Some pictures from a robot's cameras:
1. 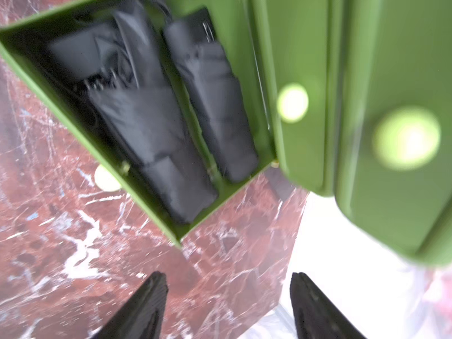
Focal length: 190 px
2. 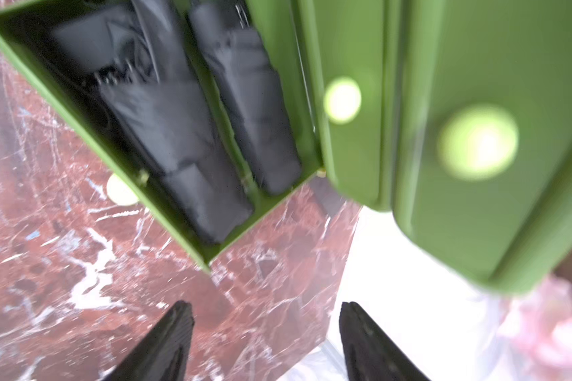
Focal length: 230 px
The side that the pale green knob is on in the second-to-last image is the right.
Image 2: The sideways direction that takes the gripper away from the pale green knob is left.
